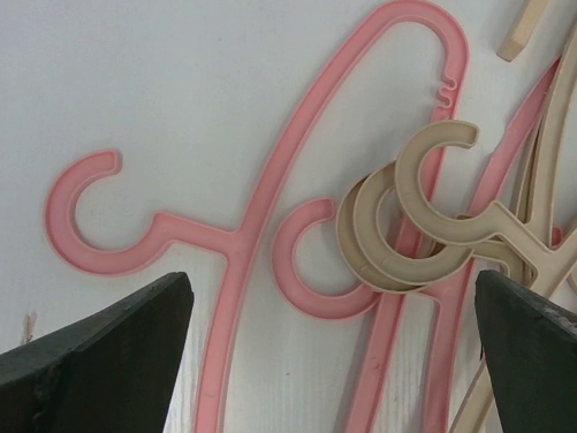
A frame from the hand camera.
<question>If you measured straight from pixel x=119, y=261 to pixel x=312, y=255 with a ruler, what would you get (centimeters)? Leave out the unit.</question>
<answer>11.9</answer>
<question>Identify the one closer to the camera: pixel x=119, y=261 or pixel x=570, y=402.</question>
<answer>pixel x=570, y=402</answer>
<question>Report the depth value at pixel x=85, y=289. (Unit: centimeters) Leave out the unit.</question>
<answer>31.2</answer>
<question>Could you estimate how far pixel x=152, y=48 is from the camera (centimeters)? Leave out the unit.</question>
<answer>34.4</answer>
<question>depth of pixel x=32, y=373
(Unit: centimeters) Leave out the unit.</question>
<answer>8.1</answer>
<question>So how far away from us is pixel x=312, y=255 in this picture (centimeters)? Leave out the unit.</question>
<answer>32.1</answer>
<question>Tell me the distance between the camera and pixel x=89, y=242. (Unit: centimeters) Leave out the unit.</question>
<answer>31.7</answer>
<question>How far apart, point to point, are pixel x=32, y=373 and pixel x=152, y=48 (centimeters)? Leave out the unit.</question>
<answer>30.1</answer>
